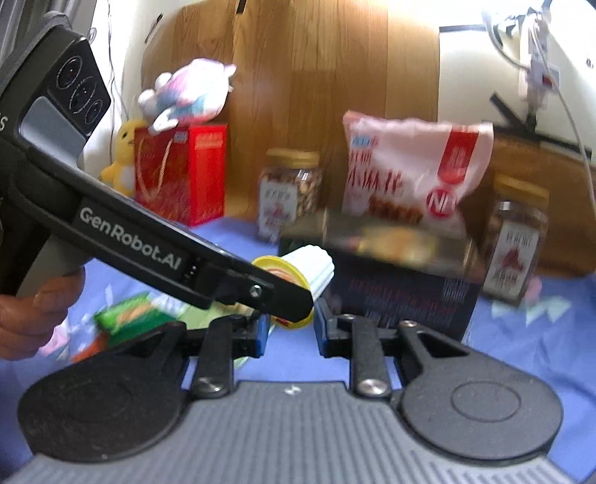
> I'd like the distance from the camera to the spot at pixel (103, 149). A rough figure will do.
701 mm
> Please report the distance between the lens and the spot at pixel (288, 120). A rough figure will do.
487 mm
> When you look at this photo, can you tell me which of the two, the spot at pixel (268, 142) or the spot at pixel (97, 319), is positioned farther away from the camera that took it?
the spot at pixel (268, 142)
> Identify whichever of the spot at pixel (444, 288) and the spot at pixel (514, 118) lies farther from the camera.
the spot at pixel (514, 118)
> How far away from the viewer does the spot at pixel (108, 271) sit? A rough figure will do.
316 mm
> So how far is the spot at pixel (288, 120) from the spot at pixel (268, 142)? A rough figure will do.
63 mm
